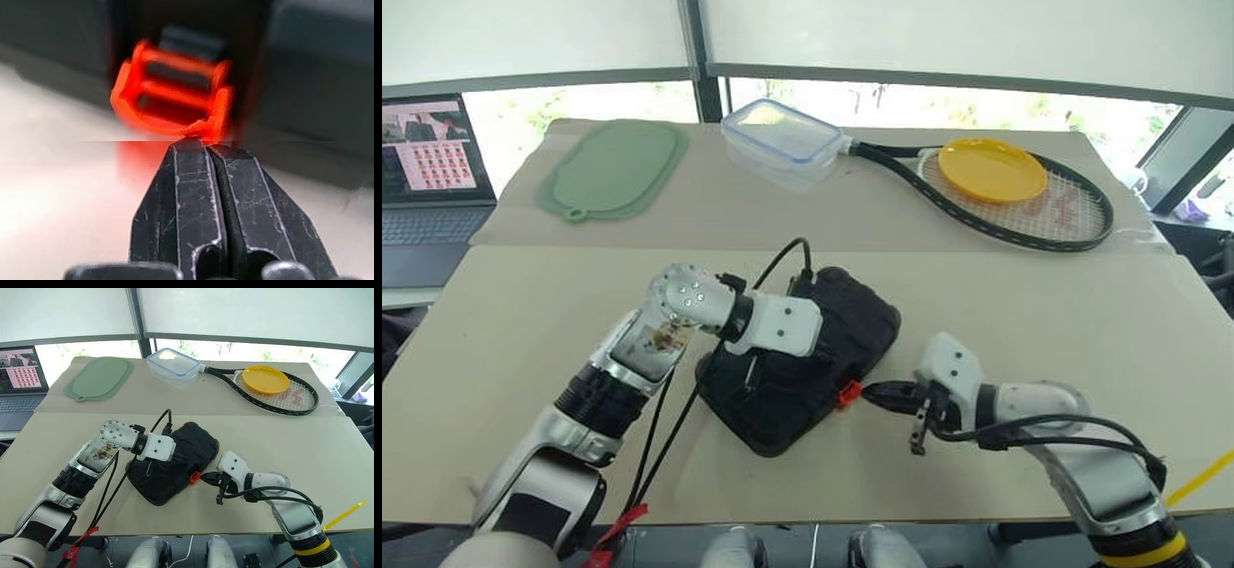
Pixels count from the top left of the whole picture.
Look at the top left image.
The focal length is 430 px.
the orange latch at (x=172, y=90) - width ... 1.2 in
camera range to the orange latch at (x=172, y=90) ... 4.5 in
